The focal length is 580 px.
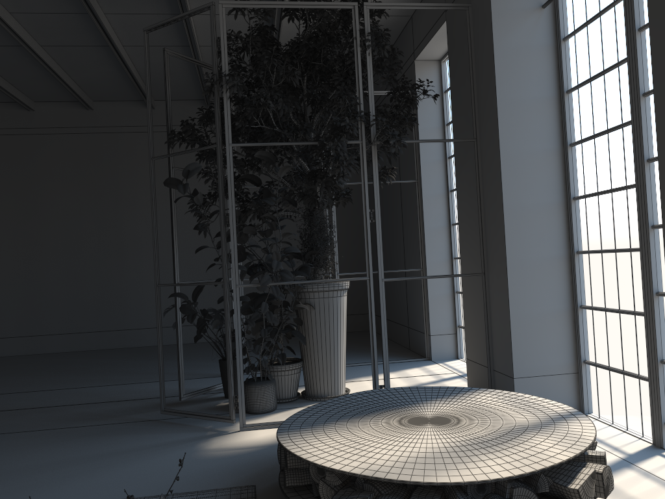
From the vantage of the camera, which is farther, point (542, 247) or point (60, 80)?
point (60, 80)

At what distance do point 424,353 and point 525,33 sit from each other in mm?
4219

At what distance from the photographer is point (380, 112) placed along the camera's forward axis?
17.9 ft

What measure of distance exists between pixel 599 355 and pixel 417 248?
3.46 meters

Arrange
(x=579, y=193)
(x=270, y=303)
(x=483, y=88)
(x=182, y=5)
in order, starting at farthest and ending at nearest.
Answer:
(x=182, y=5)
(x=270, y=303)
(x=483, y=88)
(x=579, y=193)

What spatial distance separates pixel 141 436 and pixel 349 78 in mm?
3499

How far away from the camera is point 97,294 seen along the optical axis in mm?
9972

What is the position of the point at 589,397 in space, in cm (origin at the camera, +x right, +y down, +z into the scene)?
(198, 114, 443)

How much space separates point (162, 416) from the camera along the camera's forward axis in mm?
5086

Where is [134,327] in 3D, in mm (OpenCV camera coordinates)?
(-3445, 1352, 10034)

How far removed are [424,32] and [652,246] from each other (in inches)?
164

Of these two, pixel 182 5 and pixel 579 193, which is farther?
pixel 182 5

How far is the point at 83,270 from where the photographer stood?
9948 millimetres

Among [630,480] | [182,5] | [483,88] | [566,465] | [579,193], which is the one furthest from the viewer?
[182,5]

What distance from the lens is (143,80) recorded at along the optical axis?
9.11 meters

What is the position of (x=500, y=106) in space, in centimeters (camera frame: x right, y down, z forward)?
(131, -112, 449)

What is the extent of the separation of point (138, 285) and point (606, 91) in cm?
822

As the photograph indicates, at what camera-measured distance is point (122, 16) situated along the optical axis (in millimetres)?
6827

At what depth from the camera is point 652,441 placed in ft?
12.3

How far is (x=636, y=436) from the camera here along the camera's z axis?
12.6 ft

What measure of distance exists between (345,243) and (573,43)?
6.56 m

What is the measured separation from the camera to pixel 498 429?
2.96 metres

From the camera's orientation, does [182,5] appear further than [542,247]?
Yes
